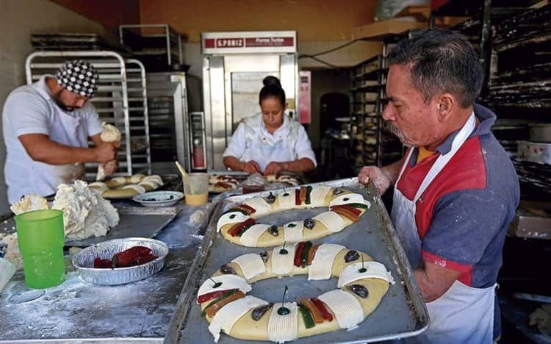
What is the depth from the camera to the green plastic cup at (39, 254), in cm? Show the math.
Edge pixels: (38, 209), (45, 288)
True size parallel to the image plane ≈ 25.0 cm
Size in pixels = sqrt((45 - 38)^2 + (288 - 209)^2) = 79 px
Focal length ≈ 410 px
Depth = focal length * true size / size in pixels = 410 * 25.0 / 79 = 129.7 cm
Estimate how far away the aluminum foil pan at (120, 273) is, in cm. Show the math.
Edge pixels: (73, 266), (169, 248)
True size parallel to the image plane ≈ 32.6 cm
Size in pixels = sqrt((169 - 73)^2 + (266 - 248)^2) = 98 px
Depth = focal length * true size / size in pixels = 410 * 32.6 / 98 = 136.4 cm
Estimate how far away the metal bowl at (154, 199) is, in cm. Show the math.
Edge pixels: (132, 198), (182, 198)
True size parallel to the image plane ≈ 28.8 cm
Size in pixels = 182 - 132 = 50 px
Depth = focal length * true size / size in pixels = 410 * 28.8 / 50 = 236.2 cm
